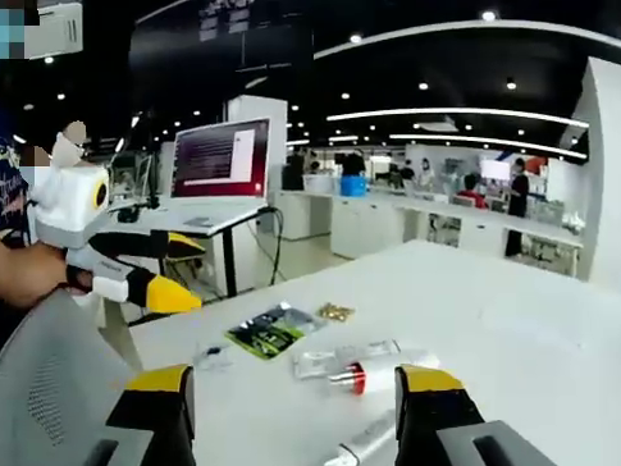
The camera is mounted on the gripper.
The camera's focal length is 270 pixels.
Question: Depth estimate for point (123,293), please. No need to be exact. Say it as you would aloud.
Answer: Seven inches

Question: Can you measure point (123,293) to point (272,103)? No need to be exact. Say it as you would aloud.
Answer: Two hundred three inches

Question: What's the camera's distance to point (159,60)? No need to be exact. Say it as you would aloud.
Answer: Twenty-three inches

